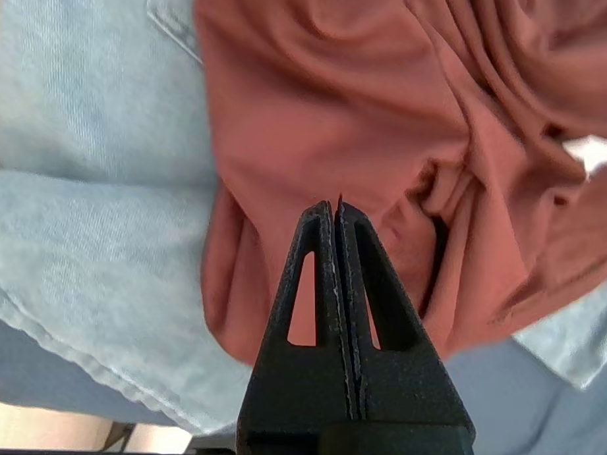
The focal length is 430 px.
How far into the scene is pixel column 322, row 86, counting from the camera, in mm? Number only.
185
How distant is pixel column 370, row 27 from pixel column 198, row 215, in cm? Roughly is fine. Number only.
12
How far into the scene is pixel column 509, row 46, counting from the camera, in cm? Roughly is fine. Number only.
22
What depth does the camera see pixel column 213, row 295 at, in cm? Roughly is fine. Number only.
20
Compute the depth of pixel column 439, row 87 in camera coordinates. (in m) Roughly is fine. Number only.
0.19
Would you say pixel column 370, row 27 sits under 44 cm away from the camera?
Yes
